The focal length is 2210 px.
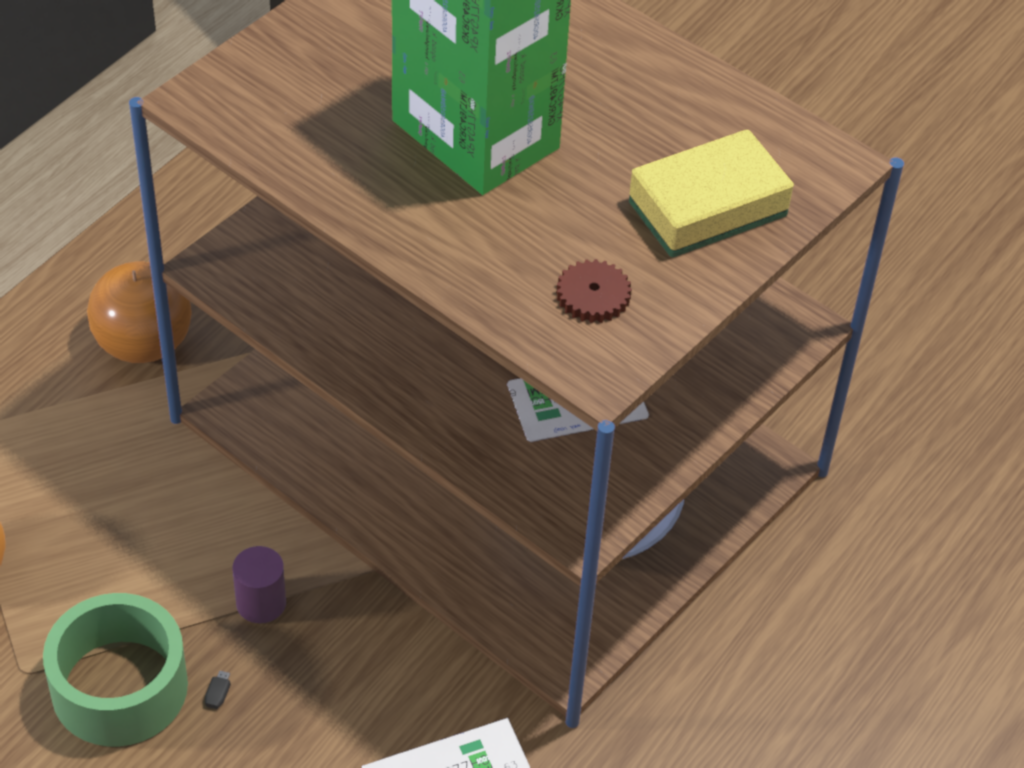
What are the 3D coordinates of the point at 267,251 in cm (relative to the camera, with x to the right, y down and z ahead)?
(-17.5, -9.5, 158.3)

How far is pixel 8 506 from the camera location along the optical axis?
1.641 meters

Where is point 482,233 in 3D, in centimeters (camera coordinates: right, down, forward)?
(-1.8, -9.4, 138.0)

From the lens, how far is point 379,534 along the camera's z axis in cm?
162.6

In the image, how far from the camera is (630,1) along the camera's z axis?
203.4 cm

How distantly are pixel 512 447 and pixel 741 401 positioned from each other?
163 mm

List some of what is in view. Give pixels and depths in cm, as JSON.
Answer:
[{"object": "cylinder", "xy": [259, 584], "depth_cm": 155.2}]

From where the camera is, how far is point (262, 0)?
10.635ft

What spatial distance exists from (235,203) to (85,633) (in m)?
0.453

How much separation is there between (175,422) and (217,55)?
33.9cm

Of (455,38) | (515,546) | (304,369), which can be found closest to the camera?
(455,38)

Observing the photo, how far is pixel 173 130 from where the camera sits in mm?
1432

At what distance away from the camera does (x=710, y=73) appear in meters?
1.482

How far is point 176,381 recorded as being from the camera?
166.1 cm

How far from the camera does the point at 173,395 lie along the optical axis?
1670 mm

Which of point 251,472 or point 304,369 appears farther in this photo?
point 251,472

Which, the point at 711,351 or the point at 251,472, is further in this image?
the point at 251,472

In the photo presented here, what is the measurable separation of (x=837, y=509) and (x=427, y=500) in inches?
12.24
